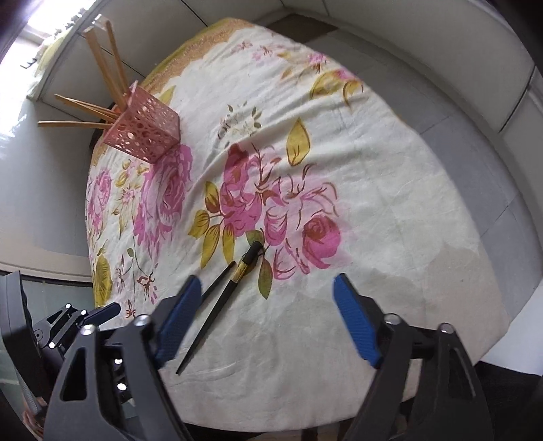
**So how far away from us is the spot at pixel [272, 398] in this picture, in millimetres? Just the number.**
144

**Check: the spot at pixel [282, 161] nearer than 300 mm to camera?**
yes

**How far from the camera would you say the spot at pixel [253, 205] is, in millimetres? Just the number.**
192

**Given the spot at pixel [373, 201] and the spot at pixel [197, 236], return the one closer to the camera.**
spot at pixel [373, 201]

